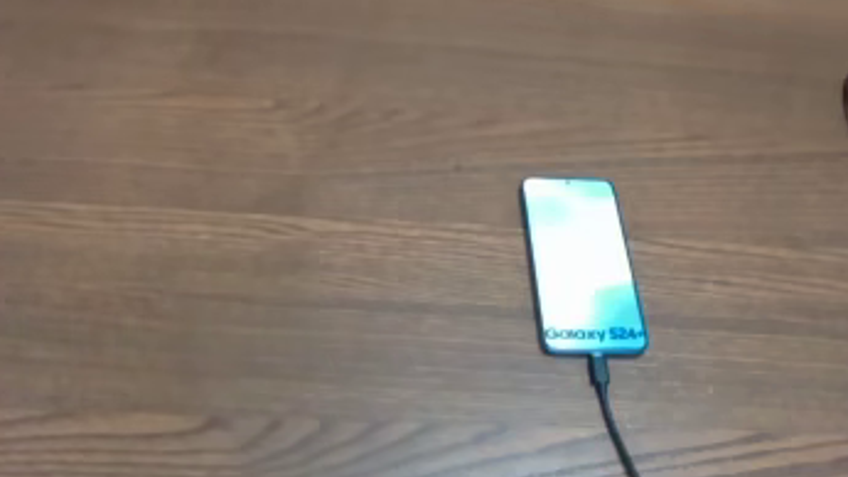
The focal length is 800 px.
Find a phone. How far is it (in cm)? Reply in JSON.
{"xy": [583, 276], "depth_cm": 58.0}
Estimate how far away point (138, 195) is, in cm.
57.5
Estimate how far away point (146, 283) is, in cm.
53.3
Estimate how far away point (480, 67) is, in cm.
71.1
